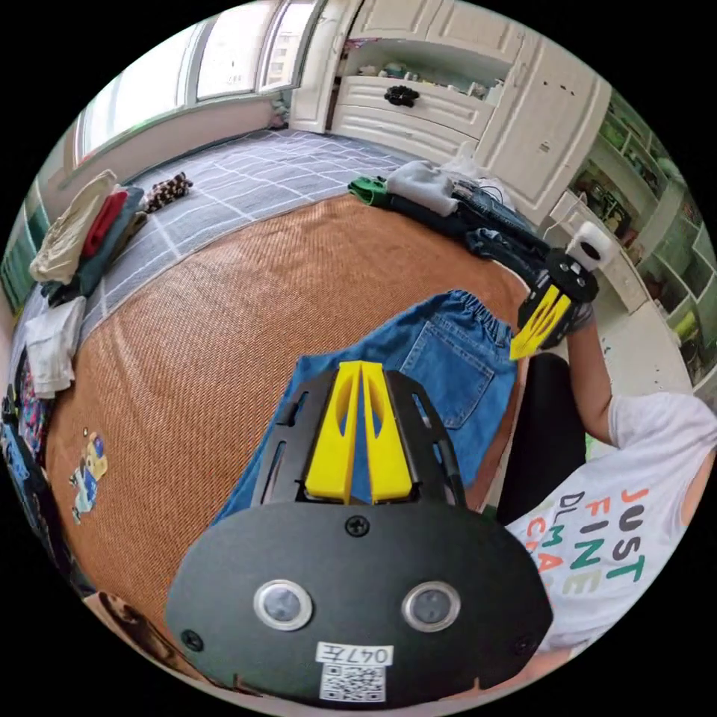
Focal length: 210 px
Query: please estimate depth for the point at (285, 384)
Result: 17.1 in
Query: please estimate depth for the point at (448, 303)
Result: 21.8 in
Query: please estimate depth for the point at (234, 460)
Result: 13.3 in
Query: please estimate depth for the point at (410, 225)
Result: 35.4 in
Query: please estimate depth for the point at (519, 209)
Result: 53.0 in
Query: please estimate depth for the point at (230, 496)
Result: 11.8 in
